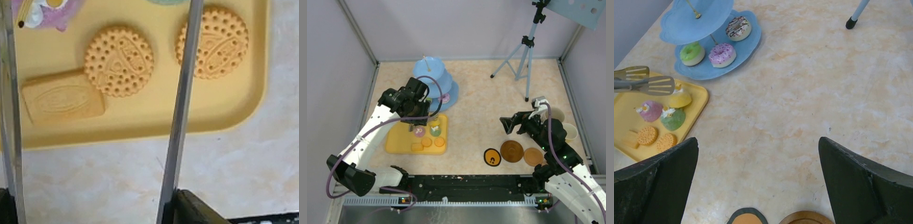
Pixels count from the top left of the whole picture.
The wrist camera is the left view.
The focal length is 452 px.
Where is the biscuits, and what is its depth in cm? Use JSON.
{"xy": [119, 60], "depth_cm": 30.6}
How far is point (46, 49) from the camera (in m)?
0.319
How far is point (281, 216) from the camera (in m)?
0.378
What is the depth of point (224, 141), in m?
0.348
